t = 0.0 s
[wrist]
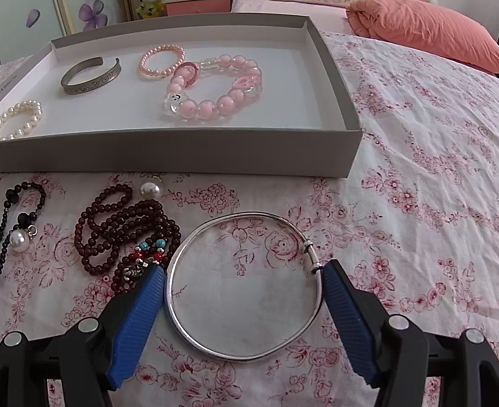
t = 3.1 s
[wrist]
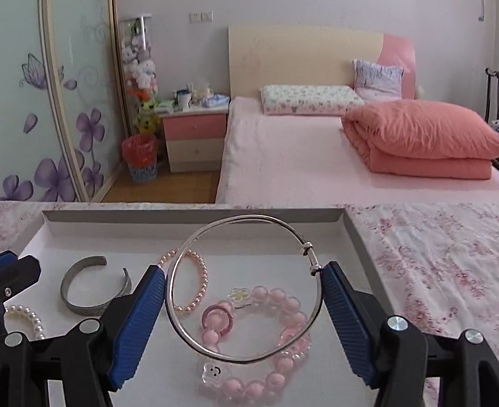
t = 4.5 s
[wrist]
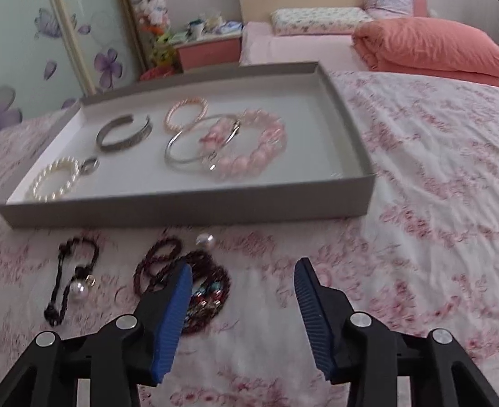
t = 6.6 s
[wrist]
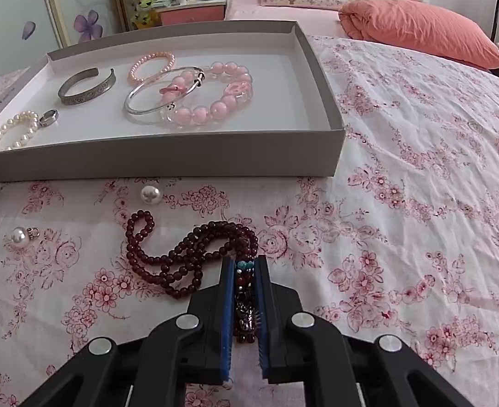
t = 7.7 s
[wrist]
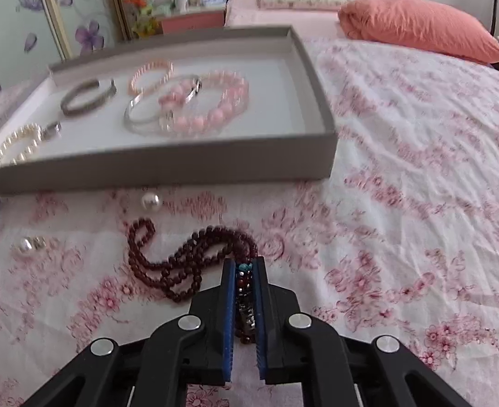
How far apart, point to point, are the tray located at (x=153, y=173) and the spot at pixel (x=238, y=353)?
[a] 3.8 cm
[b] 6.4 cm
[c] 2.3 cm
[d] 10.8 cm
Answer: d
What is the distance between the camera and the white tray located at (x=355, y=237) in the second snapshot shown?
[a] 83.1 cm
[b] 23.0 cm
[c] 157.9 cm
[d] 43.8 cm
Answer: b
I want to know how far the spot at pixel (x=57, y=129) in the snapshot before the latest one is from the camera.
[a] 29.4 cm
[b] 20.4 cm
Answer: b
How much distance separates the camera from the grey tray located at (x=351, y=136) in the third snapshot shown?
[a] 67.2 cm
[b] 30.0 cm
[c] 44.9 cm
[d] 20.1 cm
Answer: d
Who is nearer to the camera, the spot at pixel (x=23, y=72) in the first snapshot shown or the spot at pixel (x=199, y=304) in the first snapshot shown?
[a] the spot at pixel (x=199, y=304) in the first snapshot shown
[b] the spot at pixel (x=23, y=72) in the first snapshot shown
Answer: a
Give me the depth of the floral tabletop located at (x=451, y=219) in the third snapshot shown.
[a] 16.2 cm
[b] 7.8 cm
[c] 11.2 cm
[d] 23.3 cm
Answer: a
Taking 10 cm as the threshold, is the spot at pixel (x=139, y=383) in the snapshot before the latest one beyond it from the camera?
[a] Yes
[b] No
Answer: b
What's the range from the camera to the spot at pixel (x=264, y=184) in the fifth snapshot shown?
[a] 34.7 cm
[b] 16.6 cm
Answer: b
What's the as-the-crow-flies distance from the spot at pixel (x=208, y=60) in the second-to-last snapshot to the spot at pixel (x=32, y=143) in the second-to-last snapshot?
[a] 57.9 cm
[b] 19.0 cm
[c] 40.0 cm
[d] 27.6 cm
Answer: b
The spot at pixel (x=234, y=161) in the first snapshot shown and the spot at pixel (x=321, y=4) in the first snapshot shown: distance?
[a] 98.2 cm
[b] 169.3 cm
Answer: b
